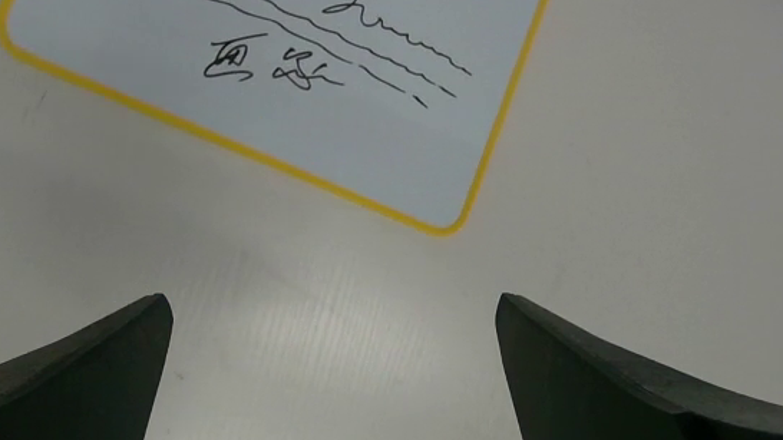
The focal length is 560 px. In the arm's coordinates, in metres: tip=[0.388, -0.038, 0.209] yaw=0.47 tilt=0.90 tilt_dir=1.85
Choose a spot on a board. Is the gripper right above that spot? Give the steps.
Board: pixel (339, 36)
Going straight down, the gripper lands at: (258, 269)
Gap right in the picture ≈ 0.051 m
Gap up in the picture ≈ 0.145 m
Picture right, in the arm's axes = (cos(yaw), sin(yaw)) = (cos(0.47), sin(0.47)) = (0.892, 0.453)
Picture up, in the arm's axes = (-sin(yaw), cos(yaw)) = (-0.453, 0.892)
Move = gap right · picture right + gap up · picture up = 0.051 · (0.892, 0.453) + 0.145 · (-0.453, 0.892) = (-0.020, 0.152) m
Target = tip + move = (0.388, -0.038) + (-0.020, 0.152) = (0.368, 0.114) m
Length of the move = √((-0.020)² + 0.152²) = 0.153 m
Lined up (within 0.02 m)? 0.153 ≥ 0.02, so no
